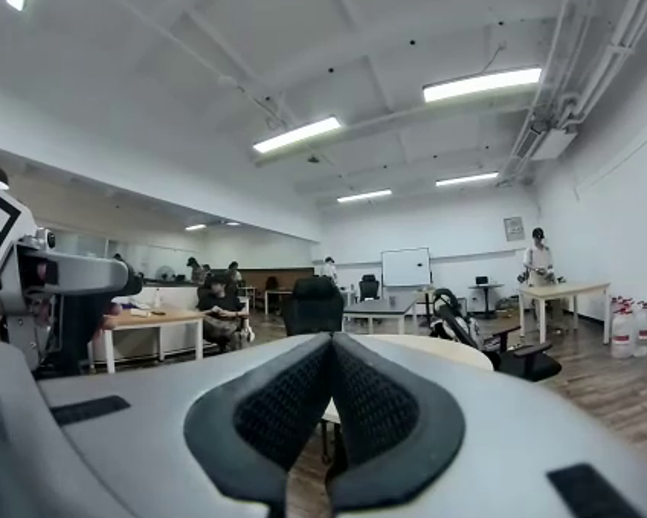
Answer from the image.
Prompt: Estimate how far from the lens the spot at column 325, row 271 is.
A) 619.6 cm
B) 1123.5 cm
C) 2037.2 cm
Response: A

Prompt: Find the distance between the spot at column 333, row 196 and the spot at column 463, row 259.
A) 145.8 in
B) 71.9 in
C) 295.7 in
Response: A

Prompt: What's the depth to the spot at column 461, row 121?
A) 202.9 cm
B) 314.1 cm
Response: B

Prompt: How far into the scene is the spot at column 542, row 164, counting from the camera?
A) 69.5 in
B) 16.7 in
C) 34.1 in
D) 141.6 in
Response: D

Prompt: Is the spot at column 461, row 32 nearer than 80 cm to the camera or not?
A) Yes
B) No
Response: B

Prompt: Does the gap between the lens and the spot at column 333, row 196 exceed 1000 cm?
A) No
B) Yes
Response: A

